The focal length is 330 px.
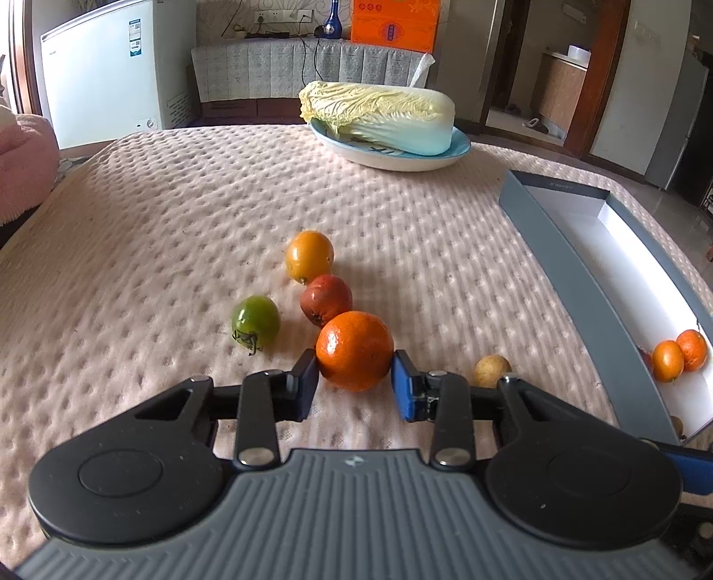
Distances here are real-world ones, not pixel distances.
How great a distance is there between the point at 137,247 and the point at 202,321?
11.0 cm

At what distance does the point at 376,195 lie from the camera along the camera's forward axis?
1.044 feet

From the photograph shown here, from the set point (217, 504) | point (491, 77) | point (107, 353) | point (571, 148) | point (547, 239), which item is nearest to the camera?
point (217, 504)

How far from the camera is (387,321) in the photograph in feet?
0.68

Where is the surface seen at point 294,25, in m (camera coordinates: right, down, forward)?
(-0.358, -1.491, 1.508)

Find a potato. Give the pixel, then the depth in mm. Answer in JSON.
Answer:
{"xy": [491, 370], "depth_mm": 165}

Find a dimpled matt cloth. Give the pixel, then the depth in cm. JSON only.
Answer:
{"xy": [178, 214], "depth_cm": 26.8}

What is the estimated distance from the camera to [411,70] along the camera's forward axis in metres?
1.37

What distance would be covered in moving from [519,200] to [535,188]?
0.188 ft

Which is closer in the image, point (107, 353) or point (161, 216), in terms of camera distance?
point (107, 353)

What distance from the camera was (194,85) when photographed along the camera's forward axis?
153.7cm

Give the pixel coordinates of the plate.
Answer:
(459,150)

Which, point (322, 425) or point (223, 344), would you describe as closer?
point (322, 425)

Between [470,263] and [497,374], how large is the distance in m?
0.11

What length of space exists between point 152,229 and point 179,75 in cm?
170.1

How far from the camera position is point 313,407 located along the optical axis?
16.2 cm

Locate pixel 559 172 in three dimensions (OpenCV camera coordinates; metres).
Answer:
(0.335, -0.175, 0.452)

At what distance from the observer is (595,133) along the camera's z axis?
188.7 cm

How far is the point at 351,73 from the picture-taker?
1.40 meters

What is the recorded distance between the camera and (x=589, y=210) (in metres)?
0.34
